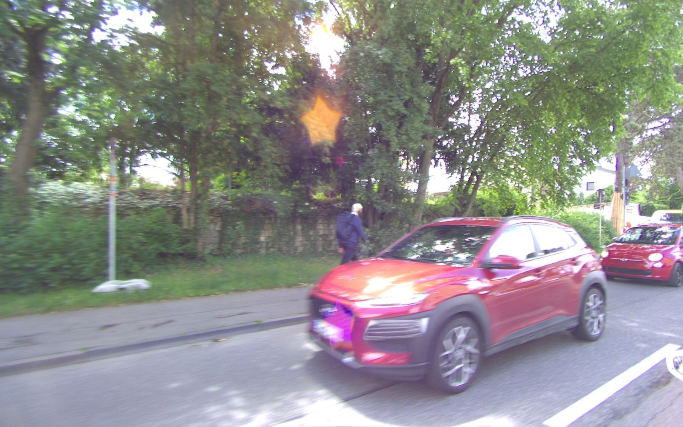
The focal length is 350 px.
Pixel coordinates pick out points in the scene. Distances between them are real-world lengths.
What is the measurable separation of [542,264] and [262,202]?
30.3 feet

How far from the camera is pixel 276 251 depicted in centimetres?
1119

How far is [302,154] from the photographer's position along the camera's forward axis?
35.8 ft

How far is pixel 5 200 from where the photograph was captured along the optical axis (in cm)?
763

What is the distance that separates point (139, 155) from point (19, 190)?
2.61 metres

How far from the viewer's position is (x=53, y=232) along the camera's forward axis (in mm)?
6269

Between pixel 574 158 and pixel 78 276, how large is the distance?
18376 mm

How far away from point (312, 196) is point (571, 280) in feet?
34.3

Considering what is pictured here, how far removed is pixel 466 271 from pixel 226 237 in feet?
28.7

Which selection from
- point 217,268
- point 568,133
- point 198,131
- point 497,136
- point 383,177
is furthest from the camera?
point 568,133

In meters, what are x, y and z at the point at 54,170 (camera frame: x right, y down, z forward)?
(-8.90, -1.35, 10.76)

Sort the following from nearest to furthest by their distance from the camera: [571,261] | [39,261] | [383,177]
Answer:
[571,261], [39,261], [383,177]

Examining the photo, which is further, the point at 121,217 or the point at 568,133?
the point at 568,133

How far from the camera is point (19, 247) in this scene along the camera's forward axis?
6.17 meters

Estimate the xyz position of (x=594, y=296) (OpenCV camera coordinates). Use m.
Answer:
(3.27, 1.01, 4.58)

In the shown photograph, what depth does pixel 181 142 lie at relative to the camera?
8.38 meters

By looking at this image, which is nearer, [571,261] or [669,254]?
[571,261]

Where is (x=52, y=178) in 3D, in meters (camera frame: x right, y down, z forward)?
(-7.44, -0.92, 8.95)

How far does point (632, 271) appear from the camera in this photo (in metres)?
8.92

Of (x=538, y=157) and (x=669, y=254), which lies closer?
(x=669, y=254)

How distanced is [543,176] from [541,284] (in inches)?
592

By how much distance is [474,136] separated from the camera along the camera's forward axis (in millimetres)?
13386

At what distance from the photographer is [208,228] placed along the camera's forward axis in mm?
10343
